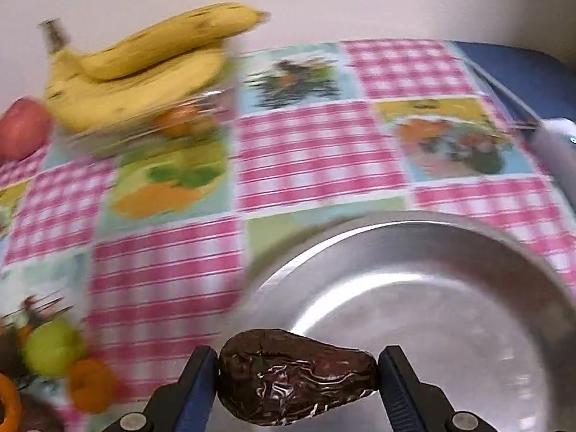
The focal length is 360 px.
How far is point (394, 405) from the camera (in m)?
0.099
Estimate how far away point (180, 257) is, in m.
0.239
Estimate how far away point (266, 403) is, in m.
0.109
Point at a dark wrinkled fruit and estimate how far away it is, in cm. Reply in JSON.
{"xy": [278, 377], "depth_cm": 11.0}
